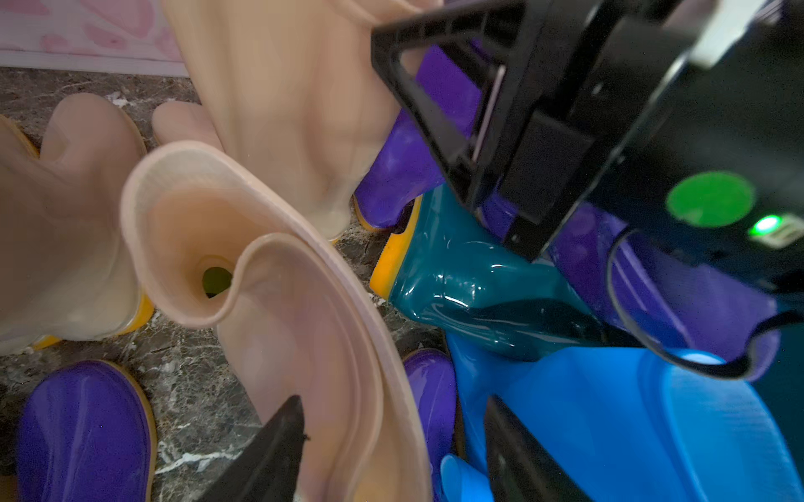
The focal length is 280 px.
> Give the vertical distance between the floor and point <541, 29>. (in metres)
0.320 m
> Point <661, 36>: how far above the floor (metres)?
0.333 m
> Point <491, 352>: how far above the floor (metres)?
0.071 m
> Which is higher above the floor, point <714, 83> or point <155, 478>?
point <714, 83>
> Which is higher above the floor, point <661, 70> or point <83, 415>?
point <661, 70>
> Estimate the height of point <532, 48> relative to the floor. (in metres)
0.316 m
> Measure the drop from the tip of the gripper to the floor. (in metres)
0.257 m
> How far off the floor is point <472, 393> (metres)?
0.062 m
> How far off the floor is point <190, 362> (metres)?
0.000 m
